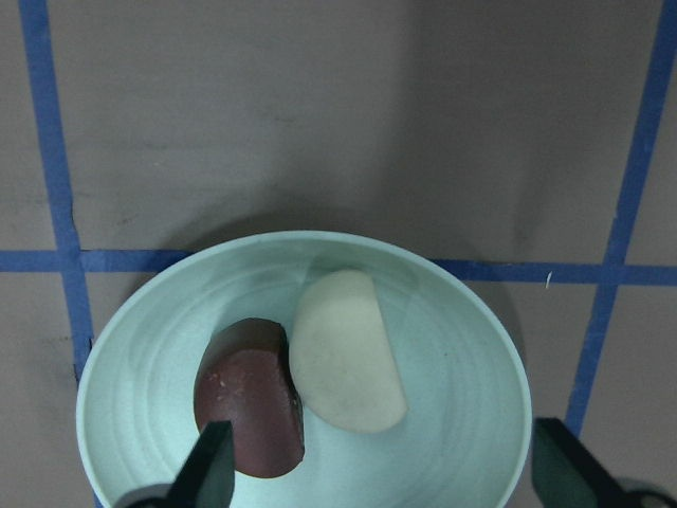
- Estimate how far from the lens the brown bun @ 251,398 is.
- 189 mm
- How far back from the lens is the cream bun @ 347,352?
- 184 mm
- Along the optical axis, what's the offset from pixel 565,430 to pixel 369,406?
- 59 mm
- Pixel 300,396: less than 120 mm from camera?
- No
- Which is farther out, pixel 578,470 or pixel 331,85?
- Pixel 331,85
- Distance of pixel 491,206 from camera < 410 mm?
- Yes
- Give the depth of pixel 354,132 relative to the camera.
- 197 mm
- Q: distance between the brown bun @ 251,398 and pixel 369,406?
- 46 mm
